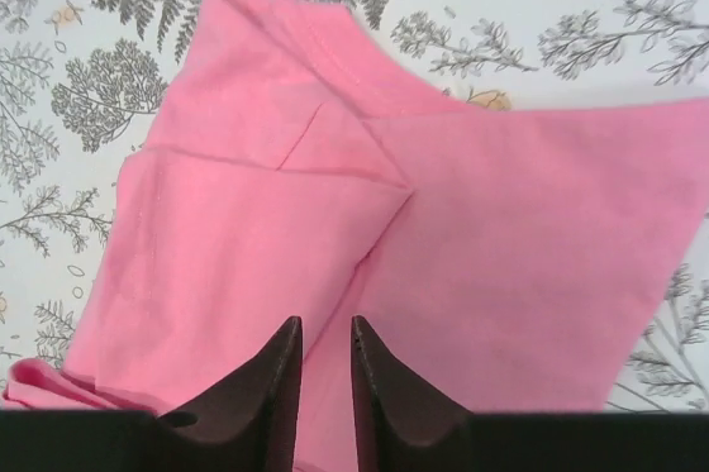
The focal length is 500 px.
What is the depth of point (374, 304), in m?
0.204
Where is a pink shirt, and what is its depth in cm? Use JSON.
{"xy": [533, 233], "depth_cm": 18.8}
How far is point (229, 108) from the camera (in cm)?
22.9
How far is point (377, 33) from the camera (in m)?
0.208
